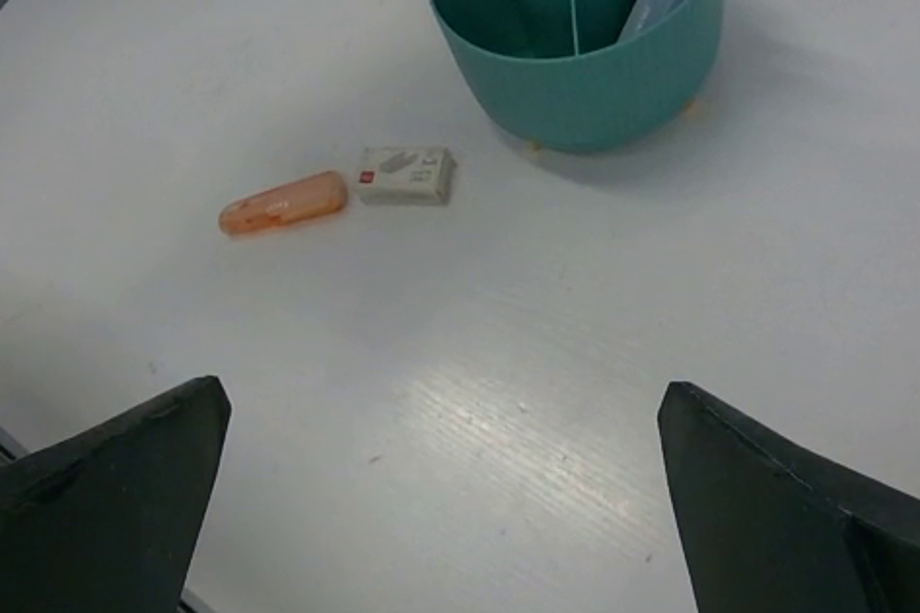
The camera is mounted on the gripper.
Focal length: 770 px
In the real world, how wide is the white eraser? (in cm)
Maybe 3 cm.
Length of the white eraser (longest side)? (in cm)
6 cm.
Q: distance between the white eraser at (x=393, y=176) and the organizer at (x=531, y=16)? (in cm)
12 cm
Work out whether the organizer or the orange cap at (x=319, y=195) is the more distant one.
Probably the orange cap.
